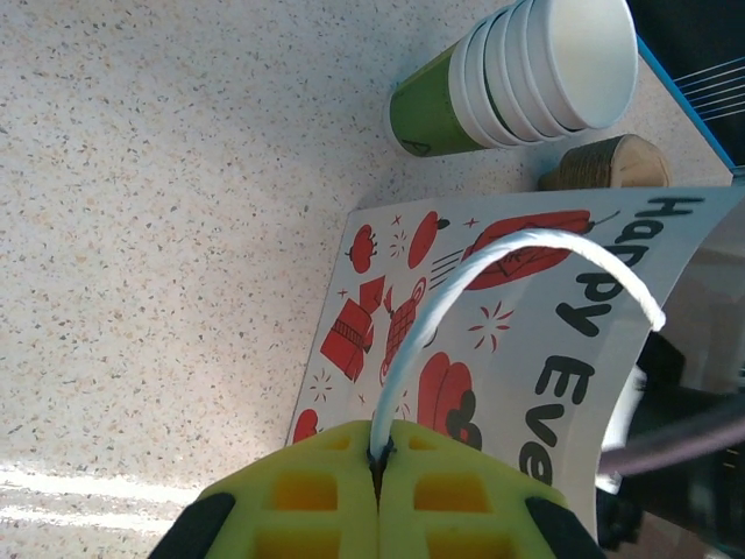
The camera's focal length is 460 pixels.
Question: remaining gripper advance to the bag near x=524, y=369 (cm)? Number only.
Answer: 5.3

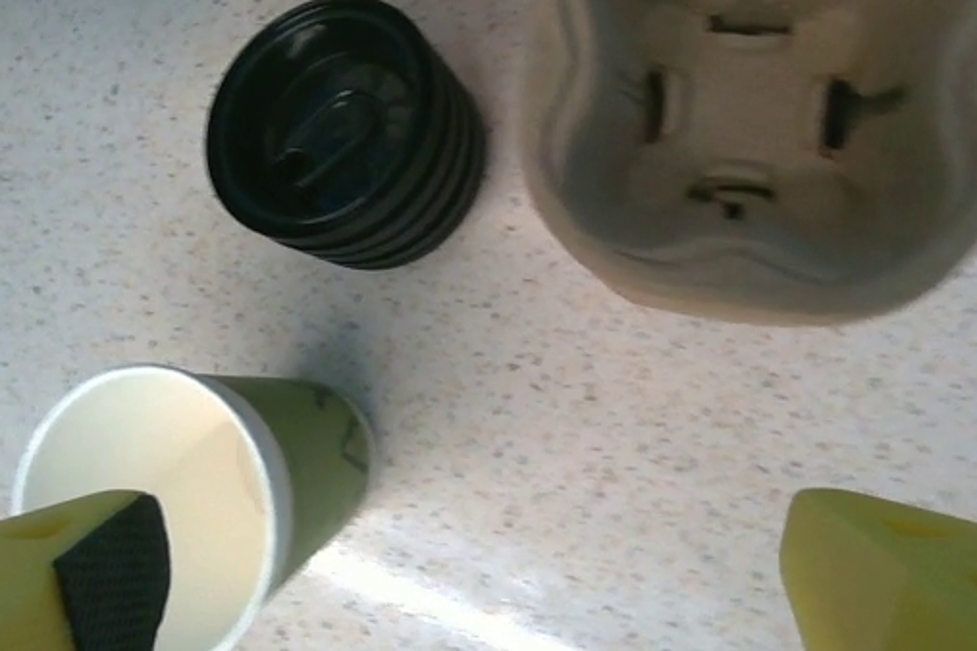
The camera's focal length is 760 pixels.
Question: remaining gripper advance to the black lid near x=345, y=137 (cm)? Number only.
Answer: 19.4

